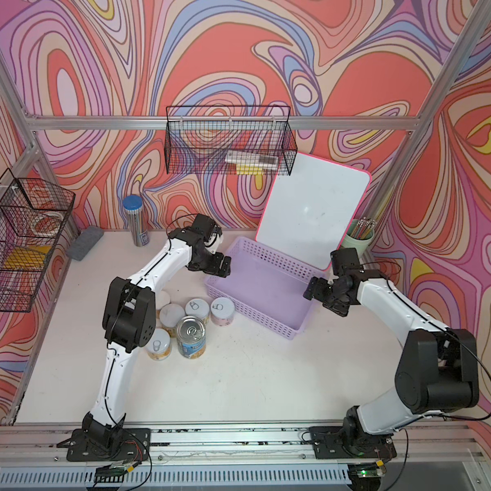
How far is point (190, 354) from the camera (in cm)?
87.3
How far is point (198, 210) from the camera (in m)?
1.199
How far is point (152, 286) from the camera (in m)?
0.594
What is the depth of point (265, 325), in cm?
94.2
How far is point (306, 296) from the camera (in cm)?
84.8
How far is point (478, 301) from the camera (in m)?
0.731
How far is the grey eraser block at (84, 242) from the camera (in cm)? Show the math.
Edges: (70, 257), (99, 228)
Actual span ≈ 15.8 cm
Span in the image = √((99 - 70)² + (257 - 228)²) = 41 px
Focal length ≈ 300 px
Distance from the camera = focal length × actual span / span in the image = 300 × 15.8 / 41 = 115.6 cm
